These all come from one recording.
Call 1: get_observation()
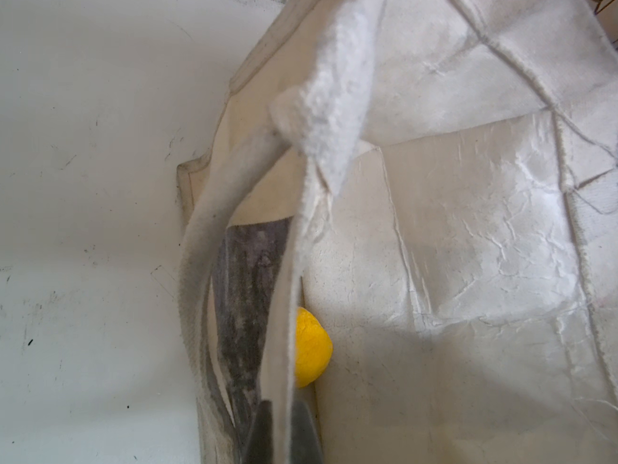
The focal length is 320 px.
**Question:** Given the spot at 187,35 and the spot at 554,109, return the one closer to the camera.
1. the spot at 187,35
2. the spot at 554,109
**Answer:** 2.

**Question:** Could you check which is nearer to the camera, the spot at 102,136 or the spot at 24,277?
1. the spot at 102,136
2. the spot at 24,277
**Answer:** 2.

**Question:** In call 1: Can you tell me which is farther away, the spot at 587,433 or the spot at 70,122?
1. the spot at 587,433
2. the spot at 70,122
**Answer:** 2.

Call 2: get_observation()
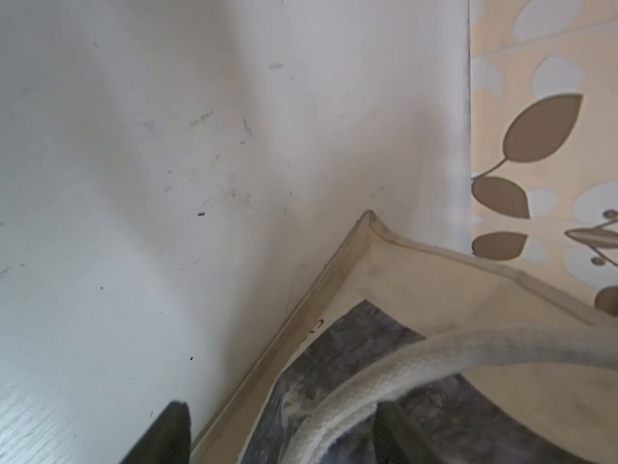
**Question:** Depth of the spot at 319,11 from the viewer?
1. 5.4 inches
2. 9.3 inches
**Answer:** 2.

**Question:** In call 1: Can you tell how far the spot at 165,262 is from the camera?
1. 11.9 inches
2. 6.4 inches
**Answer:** 1.

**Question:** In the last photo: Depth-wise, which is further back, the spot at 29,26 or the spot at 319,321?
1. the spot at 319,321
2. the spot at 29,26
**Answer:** 1.

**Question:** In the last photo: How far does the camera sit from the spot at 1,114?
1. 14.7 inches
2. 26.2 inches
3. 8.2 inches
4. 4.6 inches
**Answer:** 4.

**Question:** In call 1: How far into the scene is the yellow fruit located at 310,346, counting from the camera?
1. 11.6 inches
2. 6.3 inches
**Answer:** 1.

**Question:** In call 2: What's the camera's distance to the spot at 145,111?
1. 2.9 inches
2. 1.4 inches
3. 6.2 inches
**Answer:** 3.

